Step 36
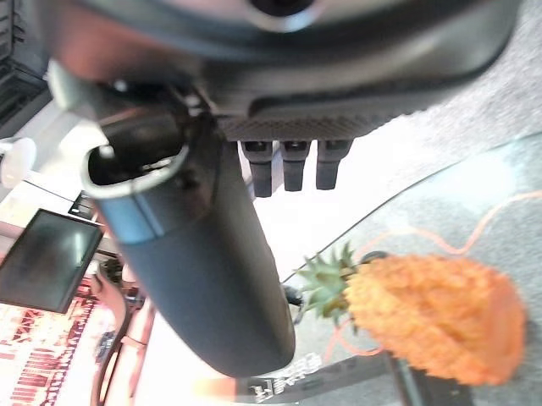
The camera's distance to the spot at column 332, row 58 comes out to 42 mm.
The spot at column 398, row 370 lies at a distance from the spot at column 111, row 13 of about 329 mm.
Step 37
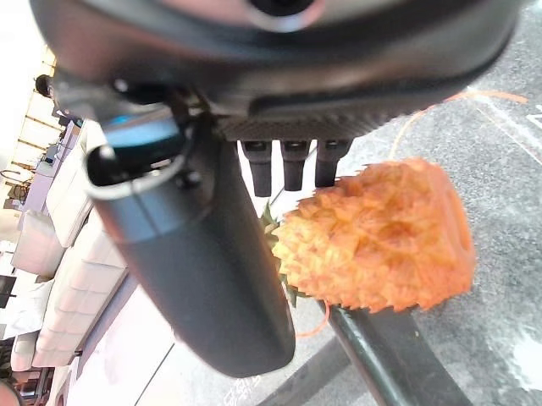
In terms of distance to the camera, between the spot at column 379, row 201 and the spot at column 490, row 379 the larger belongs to the spot at column 490, row 379.
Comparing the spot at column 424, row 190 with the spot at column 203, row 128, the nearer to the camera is the spot at column 203, row 128.
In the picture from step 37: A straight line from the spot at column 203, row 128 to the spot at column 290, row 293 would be 101 mm long.
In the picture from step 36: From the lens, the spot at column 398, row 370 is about 259 mm away.
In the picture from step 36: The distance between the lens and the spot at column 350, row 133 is 72 mm.
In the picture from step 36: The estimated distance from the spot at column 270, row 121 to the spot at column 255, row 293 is 47 mm.
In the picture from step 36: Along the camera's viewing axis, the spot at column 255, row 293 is 74 mm out.
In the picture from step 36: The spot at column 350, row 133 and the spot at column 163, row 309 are 69 mm apart.
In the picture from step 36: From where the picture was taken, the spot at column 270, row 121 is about 61 mm away.
